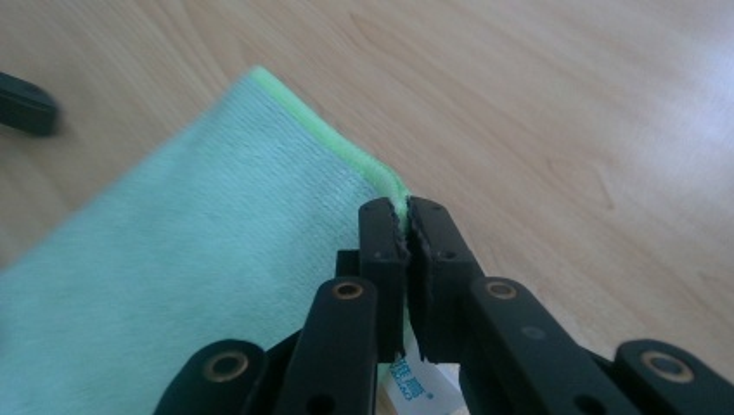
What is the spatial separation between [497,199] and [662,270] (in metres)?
0.066

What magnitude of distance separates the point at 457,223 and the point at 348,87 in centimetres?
8.3

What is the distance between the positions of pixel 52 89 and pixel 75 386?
13.8cm

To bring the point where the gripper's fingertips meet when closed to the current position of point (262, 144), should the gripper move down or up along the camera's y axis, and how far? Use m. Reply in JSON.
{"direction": "up", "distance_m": 0.032}

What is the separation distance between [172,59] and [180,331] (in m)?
0.140

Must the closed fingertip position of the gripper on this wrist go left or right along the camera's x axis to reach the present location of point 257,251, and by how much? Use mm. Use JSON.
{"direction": "left", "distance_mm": 45}

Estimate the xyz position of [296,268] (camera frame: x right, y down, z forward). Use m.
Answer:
(-0.022, 0.020, 0.121)

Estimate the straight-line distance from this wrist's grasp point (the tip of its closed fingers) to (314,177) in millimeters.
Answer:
44

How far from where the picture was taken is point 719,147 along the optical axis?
0.544 ft

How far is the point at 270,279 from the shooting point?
0.119 m

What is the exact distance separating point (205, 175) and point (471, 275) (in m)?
0.110

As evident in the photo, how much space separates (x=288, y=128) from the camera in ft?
0.510

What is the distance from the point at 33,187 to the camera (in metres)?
0.155

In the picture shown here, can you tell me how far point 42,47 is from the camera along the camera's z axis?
18.9cm

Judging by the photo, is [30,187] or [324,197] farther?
[30,187]

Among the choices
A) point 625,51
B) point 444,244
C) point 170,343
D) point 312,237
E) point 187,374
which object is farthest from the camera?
point 625,51

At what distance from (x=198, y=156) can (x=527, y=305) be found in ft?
0.438

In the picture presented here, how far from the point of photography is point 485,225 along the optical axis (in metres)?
0.149

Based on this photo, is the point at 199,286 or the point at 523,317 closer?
the point at 523,317

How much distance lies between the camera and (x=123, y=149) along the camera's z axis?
16.3 centimetres

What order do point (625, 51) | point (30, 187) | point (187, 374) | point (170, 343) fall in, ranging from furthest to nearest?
point (625, 51) → point (30, 187) → point (170, 343) → point (187, 374)

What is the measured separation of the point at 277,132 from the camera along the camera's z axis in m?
0.154

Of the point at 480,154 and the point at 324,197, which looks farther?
the point at 480,154

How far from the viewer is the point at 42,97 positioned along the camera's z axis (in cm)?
15.2

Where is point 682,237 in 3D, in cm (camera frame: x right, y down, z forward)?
(12.5, 1.2, 14.7)

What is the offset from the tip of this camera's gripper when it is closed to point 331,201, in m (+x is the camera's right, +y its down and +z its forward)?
(-0.021, -0.009, 0.021)

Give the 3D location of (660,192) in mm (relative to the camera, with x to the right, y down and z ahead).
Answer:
(123, -6, 156)
